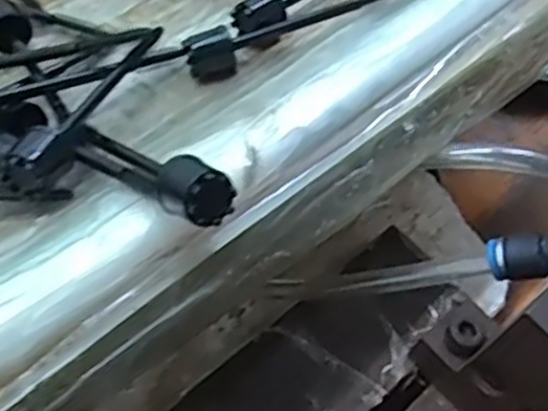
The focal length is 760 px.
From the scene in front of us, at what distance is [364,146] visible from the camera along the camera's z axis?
22.8cm

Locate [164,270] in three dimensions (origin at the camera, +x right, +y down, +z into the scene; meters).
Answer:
(-0.028, 0.016, 0.192)

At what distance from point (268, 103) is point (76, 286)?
3.09 inches

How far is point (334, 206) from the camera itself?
8.79 inches

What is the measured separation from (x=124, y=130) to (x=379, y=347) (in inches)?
4.72

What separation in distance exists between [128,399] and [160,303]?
0.09m

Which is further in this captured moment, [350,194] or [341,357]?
[341,357]

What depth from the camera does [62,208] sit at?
0.21 metres

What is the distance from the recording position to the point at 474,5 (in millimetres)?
259

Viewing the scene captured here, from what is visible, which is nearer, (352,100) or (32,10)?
(352,100)

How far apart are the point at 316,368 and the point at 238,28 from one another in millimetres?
124

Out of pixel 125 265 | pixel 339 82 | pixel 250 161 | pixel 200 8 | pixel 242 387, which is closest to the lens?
pixel 125 265

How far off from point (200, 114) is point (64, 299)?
0.08 metres

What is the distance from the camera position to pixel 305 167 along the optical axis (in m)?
0.22

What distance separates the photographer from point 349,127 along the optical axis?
8.88 inches

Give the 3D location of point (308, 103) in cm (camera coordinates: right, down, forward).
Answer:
(1.0, -3.0, 22.3)

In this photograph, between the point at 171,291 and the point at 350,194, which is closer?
the point at 171,291

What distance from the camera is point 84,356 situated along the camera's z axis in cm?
18.2

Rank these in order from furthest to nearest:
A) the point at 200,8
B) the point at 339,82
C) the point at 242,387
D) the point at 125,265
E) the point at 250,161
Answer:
the point at 200,8 → the point at 242,387 → the point at 339,82 → the point at 250,161 → the point at 125,265

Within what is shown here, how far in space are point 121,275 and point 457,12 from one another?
0.478ft

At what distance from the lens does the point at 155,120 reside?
242 millimetres

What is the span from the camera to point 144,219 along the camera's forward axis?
0.19 metres

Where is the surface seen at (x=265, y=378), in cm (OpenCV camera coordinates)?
(-0.3, 6.0, 26.5)
